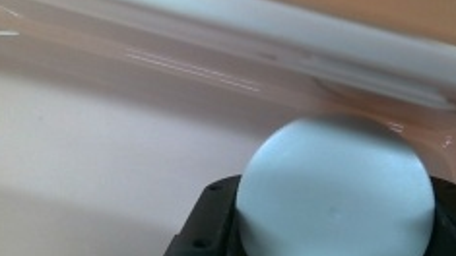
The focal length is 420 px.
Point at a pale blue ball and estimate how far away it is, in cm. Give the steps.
Position in the image: (332, 212)
Endpoints: (238, 193), (429, 236)
Span in pixels = √((429 - 238)² + (236 - 193)²) = 196 px
Physical span ≈ 4.0 cm
Distance = focal length × physical span / span in pixels = 420 × 4.0 / 196 = 8.6 cm
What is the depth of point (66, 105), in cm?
16.7
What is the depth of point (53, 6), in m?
0.157
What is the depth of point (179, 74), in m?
0.163
